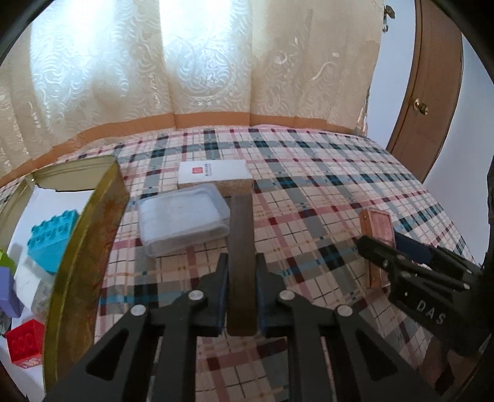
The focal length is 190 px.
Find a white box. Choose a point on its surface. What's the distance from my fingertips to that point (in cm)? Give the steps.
Where the fingertips would meet: pixel (241, 261), depth: about 13.1 cm
White box: pixel (232, 176), depth: about 19.1 cm
Forward = object depth - fingertip depth = 19.1 - 13.1 = 6.0 cm
Right of the fingertips: about -0.9 cm
Down from the fingertips: about -7.1 cm
Distance = sqrt(forward^2 + right^2 + down^2) = sqrt(6.0^2 + (-0.9)^2 + (-7.1)^2) = 9.3 cm
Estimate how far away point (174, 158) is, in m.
0.255
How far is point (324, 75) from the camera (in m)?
0.288
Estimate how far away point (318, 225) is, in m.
0.187
